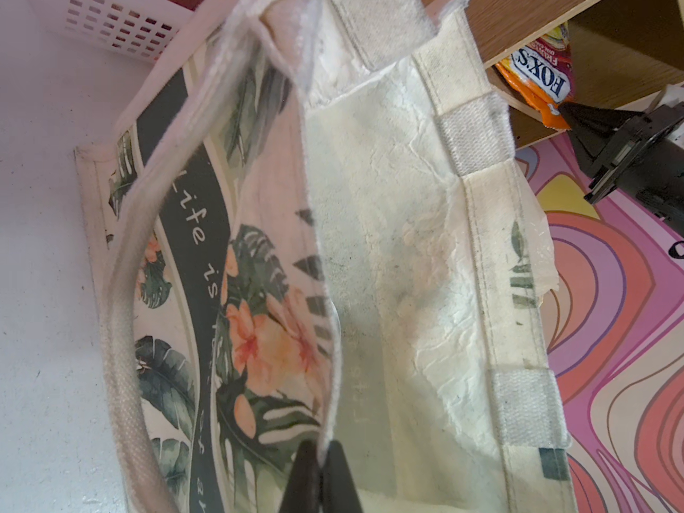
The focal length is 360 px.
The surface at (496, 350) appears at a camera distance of 229 millimeters.
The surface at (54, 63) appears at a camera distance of 260 millimeters.
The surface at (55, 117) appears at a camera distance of 254 millimeters.
